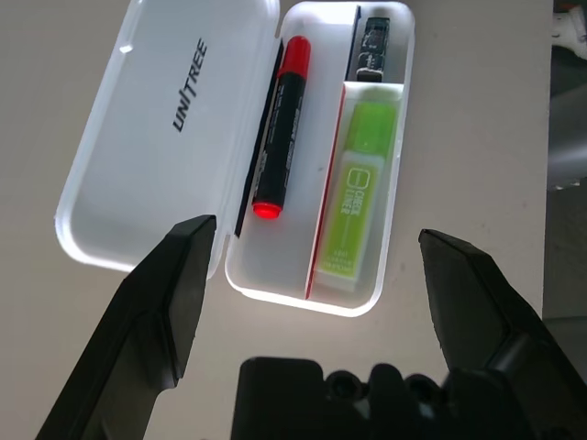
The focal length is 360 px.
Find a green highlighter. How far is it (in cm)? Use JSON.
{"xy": [371, 130], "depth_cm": 21.2}
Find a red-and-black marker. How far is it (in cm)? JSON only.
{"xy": [278, 151], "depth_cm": 21.7}
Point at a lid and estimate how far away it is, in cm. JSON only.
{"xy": [161, 160], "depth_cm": 17.7}
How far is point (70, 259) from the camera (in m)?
0.246
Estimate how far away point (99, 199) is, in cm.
14.8
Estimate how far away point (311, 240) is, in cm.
21.1
